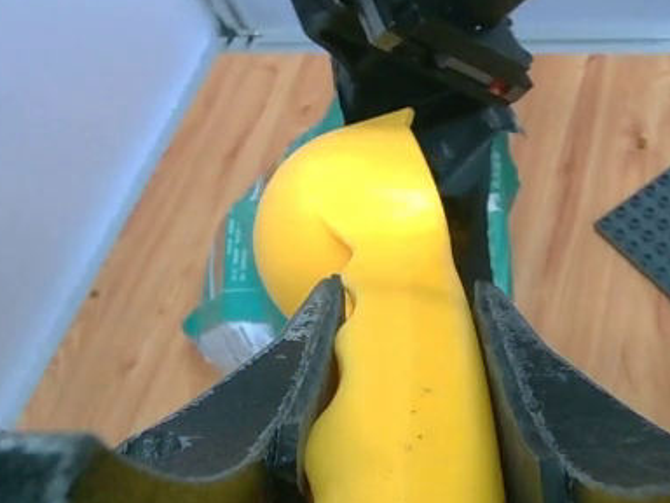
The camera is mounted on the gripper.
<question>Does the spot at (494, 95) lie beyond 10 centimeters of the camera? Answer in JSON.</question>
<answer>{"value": true}</answer>
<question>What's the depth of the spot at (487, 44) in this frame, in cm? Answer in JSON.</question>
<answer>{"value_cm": 26}</answer>
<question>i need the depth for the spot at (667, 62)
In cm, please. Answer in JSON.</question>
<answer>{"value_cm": 69}</answer>
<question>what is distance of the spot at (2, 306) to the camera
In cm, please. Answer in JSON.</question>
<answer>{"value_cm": 74}</answer>
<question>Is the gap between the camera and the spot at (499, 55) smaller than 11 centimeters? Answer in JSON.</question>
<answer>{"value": false}</answer>
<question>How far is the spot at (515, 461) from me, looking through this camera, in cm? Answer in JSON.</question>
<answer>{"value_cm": 9}</answer>
